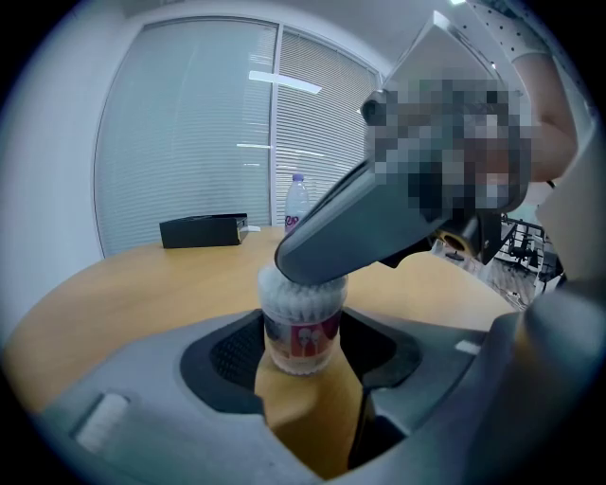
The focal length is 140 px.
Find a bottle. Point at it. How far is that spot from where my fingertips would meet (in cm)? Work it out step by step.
Where the fingertips would meet: pixel (311, 306), depth ≈ 11.0 cm
Bottle: pixel (297, 199), depth ≈ 36.8 cm
Ahead = object depth - fingertip depth = 36.8 - 11.0 = 25.8 cm
Right of the fingertips ≈ -1.7 cm
Down from the fingertips ≈ -16.3 cm
Total distance = √(ahead² + right² + down²) = √(25.8² + (-1.7)² + (-16.3)²) = 30.6 cm
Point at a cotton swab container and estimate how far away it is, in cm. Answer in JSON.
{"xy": [301, 315], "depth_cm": 6.4}
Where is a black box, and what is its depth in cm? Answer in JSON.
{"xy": [196, 231], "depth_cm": 36.1}
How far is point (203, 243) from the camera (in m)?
0.375
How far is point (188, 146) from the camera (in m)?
0.537
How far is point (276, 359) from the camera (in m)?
0.087
